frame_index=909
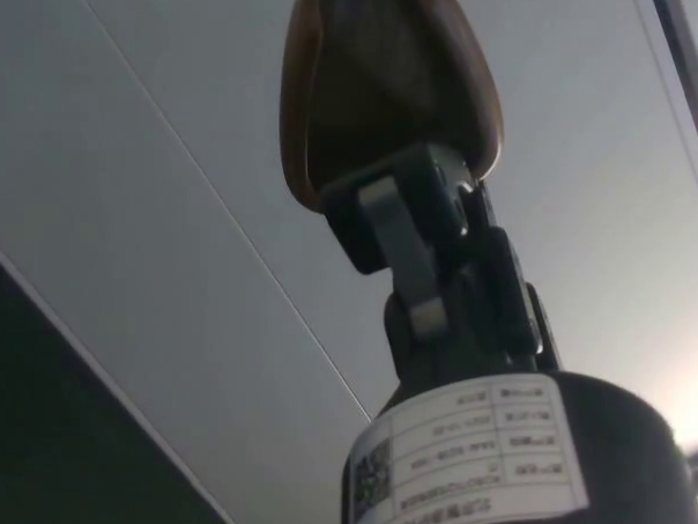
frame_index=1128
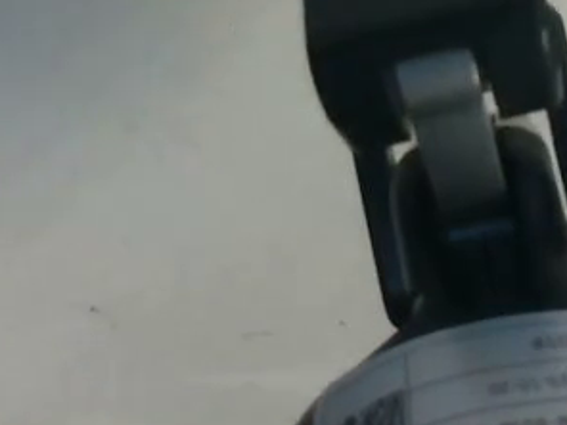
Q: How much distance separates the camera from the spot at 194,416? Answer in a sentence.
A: In this image, the depth of the spot at 194,416 is roughly 0.49 meters.
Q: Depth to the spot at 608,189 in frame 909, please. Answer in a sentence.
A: By my estimate, the spot at 608,189 in frame 909 is 1.32 meters from the camera.
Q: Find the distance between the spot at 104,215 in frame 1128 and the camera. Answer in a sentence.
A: The z-distance from the camera to the spot at 104,215 in frame 1128 is 0.39 meters.
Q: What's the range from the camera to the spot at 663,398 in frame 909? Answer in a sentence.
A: The spot at 663,398 in frame 909 appears at a camera distance of 1.51 meters.
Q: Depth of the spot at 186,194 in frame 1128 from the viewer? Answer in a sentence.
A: From where the picture was taken, the spot at 186,194 in frame 1128 is about 0.39 meters away.
